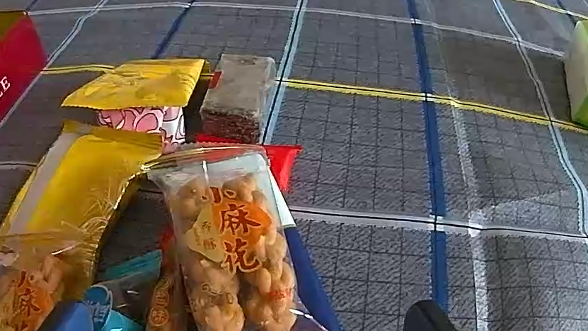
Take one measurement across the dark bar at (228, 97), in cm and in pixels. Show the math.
Physical size: about 3.8 cm
Edges: (206, 95), (269, 103)
Apparent size = sqrt((269 - 206)^2 + (103 - 95)^2) = 64 px
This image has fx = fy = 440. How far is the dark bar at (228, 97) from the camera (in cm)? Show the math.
Distance = focal length * physical size / apparent size = 440 * 3.8 / 64 = 26.1 cm
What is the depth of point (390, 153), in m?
0.253
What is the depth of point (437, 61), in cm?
31.2
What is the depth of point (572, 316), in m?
0.168
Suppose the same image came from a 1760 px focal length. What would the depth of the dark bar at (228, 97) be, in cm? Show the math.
Distance = focal length * physical size / apparent size = 1760 * 3.8 / 64 = 104.5 cm
